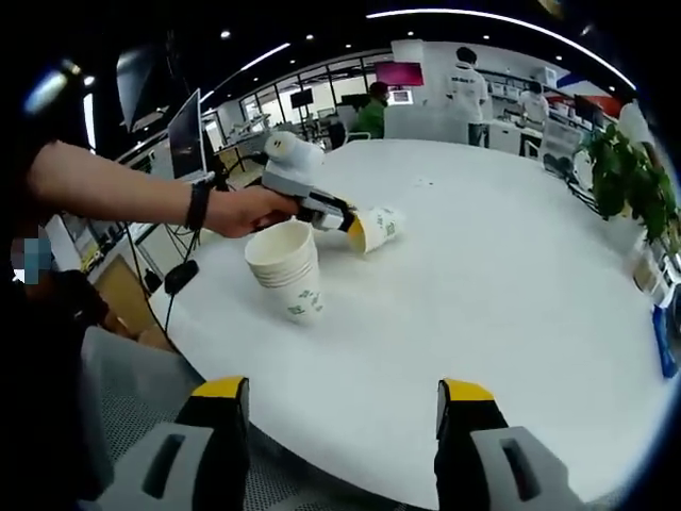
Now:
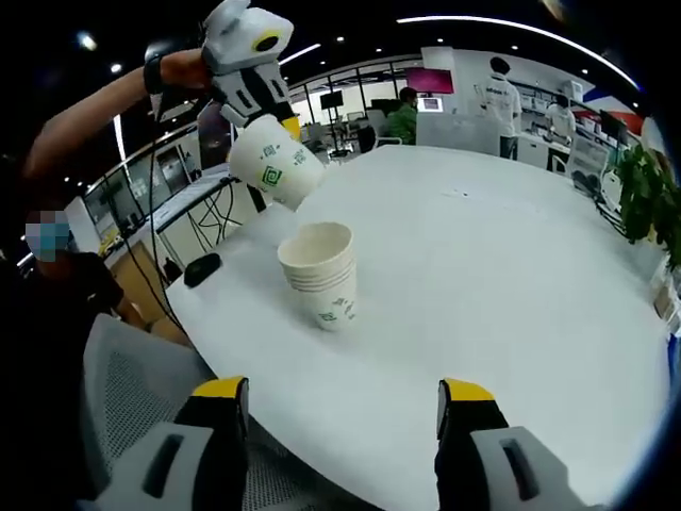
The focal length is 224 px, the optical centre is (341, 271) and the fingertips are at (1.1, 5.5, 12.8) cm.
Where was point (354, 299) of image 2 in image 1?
[319, 290]
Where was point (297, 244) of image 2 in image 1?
[261, 242]
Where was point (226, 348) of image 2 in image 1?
[209, 350]
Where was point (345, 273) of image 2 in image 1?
[307, 266]
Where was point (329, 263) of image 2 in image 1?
[291, 257]
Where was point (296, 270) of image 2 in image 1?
[262, 268]
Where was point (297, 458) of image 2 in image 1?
[295, 455]
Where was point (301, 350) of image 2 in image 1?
[278, 346]
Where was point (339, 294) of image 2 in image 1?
[304, 286]
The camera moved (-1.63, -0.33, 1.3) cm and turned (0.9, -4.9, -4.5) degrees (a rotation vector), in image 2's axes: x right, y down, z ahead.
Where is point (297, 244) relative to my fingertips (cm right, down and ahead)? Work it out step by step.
In image 1: (261, 242)
Lens distortion: too large to triangulate
Estimated depth ≈ 24.1 cm
Right of the camera = (x − centre x) × depth / focal length = (297 − 341) × 24.1 / 224 = -4.7 cm
Down from the camera = (y − centre y) × depth / focal length = (244 − 271) × 24.1 / 224 = -2.9 cm
Offset = (right, down, depth) − fingertips = (-4.7, -2.9, 24.1) − (1.1, 5.5, 12.8) = (-5.8, -8.4, 11.3) cm
Between the fingers? no
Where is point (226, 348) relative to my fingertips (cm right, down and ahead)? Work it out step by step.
In image 1: (209, 350)
Lens distortion: too large to triangulate
Estimated depth ≈ 26.8 cm
Right of the camera ≈ -15.9 cm
Down from the camera ≈ 10.7 cm
Offset = (right, down, depth) − fingertips = (-15.9, 10.7, 26.8) − (1.1, 5.5, 12.8) = (-17.0, 5.2, 14.0) cm
Between the fingers? no
